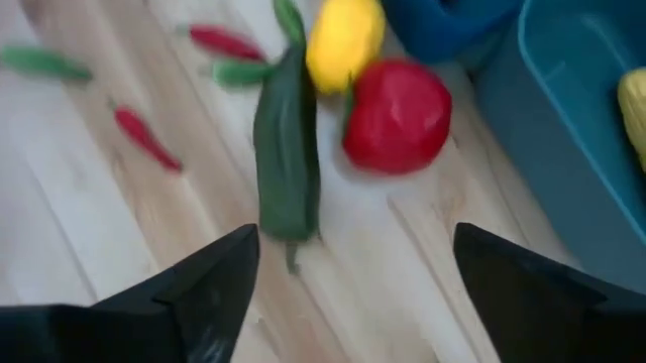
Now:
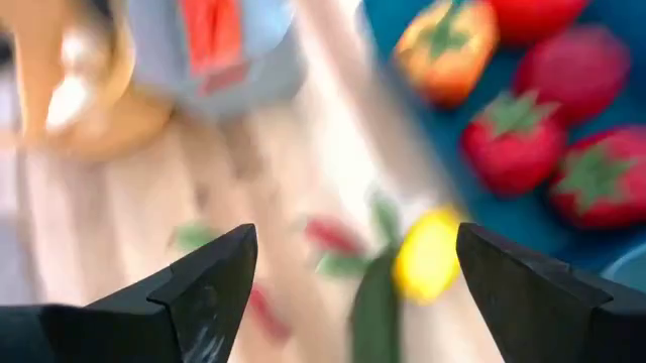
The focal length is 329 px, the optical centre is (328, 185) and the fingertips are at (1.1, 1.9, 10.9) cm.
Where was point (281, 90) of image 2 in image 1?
out of view
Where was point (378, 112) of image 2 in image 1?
out of view
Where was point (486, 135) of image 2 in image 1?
out of view
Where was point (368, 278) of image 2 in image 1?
[272, 81]
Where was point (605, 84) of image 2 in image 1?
out of view
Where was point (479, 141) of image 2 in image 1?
out of view
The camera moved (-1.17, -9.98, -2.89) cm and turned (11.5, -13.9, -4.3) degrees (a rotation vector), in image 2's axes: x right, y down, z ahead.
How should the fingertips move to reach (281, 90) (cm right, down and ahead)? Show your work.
Match in image 1: out of view, so can't triangulate
Depth by eye ≈ 32.0 cm
Right of the camera = (x - centre x) * depth / focal length = (281 - 328) * 32.0 / 329 = -4.6 cm
Down from the camera = (y - centre y) * depth / focal length = (90 - 185) * 32.0 / 329 = -9.2 cm
From the fingertips = (right, down, depth) - fingertips = (-4.6, -9.2, 32.0) - (1.1, 1.9, 10.9) = (-5.7, -11.1, 21.1) cm
Would closing now pinch that exact spot? no
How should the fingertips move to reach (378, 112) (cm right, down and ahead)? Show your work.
Match in image 1: out of view, so can't triangulate
Depth by eye ≈ 31.3 cm
Right of the camera = (x - centre x) * depth / focal length = (378 - 328) * 31.3 / 329 = 4.8 cm
Down from the camera = (y - centre y) * depth / focal length = (112 - 185) * 31.3 / 329 = -6.9 cm
From the fingertips = (right, down, depth) - fingertips = (4.8, -6.9, 31.3) - (1.1, 1.9, 10.9) = (3.7, -8.8, 20.4) cm
Would closing now pinch that exact spot? no
